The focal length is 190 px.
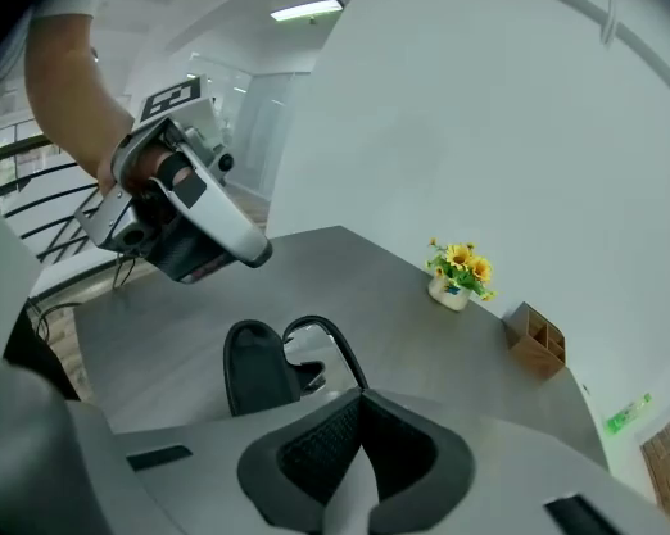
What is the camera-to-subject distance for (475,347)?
0.373 m

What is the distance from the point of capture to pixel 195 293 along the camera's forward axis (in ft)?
0.929

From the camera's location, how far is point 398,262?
662 mm

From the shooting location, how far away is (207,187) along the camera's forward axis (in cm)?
10.8

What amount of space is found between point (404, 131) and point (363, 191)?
261 millimetres

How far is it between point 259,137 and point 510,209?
4.035 metres

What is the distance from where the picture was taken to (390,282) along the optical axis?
509 mm

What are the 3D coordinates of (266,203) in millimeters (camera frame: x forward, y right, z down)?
(3355, -1210, -1133)

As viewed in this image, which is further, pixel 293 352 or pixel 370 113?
pixel 370 113

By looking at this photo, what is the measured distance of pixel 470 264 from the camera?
431mm

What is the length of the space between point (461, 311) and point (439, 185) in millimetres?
416

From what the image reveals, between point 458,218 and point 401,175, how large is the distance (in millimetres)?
249

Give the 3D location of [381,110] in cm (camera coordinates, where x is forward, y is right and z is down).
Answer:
(60.1, 15.0, -57.0)

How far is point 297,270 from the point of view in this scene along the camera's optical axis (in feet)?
1.398

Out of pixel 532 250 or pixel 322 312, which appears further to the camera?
pixel 532 250

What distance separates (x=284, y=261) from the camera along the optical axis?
0.440 m

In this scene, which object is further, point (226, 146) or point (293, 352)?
point (293, 352)

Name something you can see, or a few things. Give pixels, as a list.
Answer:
- black glasses case [250,366]
